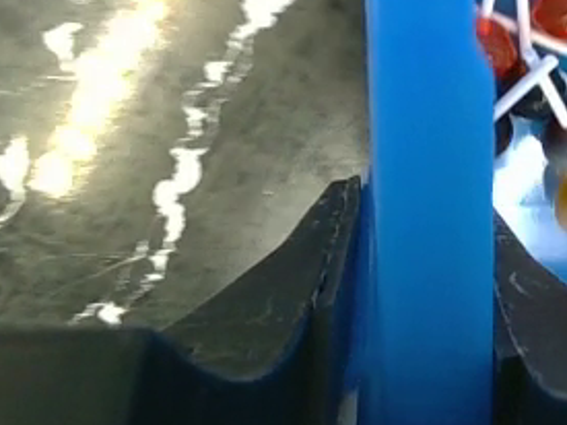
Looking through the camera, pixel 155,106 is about 20 centimeters away.
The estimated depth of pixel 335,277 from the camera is 10 centimeters.
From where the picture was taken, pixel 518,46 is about 17 centimeters away.
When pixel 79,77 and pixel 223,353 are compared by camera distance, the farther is pixel 79,77.
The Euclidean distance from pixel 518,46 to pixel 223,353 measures 12 centimeters.
